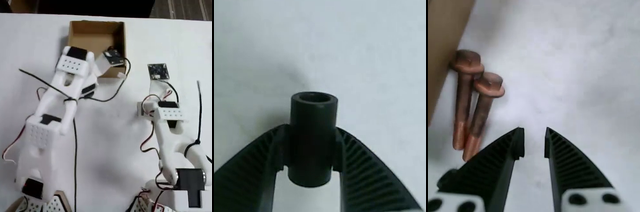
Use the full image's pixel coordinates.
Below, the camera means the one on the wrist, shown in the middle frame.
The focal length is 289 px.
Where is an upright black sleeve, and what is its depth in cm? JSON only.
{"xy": [313, 125], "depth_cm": 11.9}
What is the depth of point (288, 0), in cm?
14.3
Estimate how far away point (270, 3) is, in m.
0.143
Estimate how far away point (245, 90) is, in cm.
14.5
